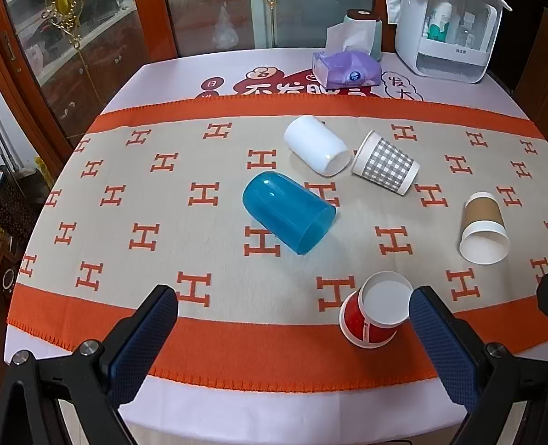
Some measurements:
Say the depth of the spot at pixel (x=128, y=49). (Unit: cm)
96.4 cm
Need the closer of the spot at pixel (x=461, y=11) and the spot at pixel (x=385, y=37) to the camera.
The spot at pixel (x=461, y=11)
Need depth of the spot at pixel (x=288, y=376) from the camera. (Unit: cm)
26.4 cm
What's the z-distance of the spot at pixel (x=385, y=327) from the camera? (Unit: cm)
22.2 cm
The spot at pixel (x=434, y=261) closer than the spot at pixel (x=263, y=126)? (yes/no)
Yes
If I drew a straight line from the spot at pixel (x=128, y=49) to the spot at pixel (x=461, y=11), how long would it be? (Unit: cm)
125.6 cm
